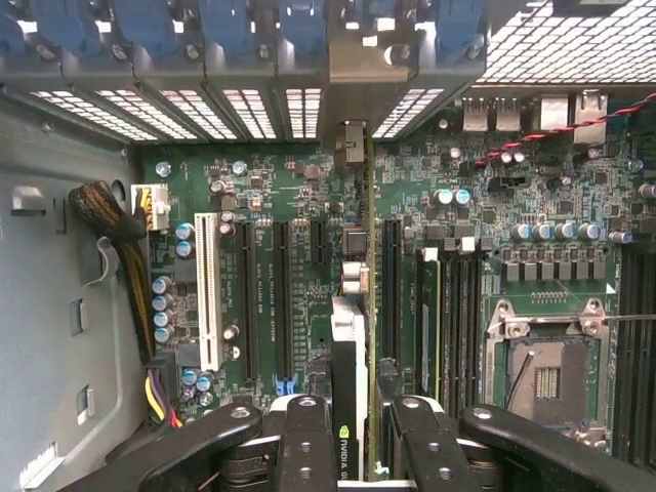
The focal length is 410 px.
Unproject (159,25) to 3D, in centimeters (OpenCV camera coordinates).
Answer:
(-4.3, -5.8, 10.2)

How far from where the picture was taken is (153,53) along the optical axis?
11.1cm

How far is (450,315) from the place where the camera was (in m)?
0.233

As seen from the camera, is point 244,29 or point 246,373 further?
point 246,373

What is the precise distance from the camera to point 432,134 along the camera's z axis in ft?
0.745

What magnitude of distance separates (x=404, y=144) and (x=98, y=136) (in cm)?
15.5

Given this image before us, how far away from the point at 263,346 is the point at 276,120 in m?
0.127

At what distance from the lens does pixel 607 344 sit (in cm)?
24.1

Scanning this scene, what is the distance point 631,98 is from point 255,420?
246 millimetres

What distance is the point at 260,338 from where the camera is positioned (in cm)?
23.2

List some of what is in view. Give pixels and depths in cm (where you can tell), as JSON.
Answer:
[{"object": "motherboard", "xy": [278, 185], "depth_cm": 22.6}, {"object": "processor socket", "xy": [543, 374], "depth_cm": 24.0}, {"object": "gpu", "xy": [349, 339]}]

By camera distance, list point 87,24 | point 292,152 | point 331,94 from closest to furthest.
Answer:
point 87,24, point 331,94, point 292,152

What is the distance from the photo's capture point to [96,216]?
0.156 metres

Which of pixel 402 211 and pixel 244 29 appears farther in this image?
pixel 402 211

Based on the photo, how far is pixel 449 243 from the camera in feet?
0.705

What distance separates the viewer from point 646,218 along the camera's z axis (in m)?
0.236

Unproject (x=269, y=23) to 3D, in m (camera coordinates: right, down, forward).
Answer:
(-0.016, -0.063, 0.111)

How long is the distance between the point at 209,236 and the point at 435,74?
0.461 ft
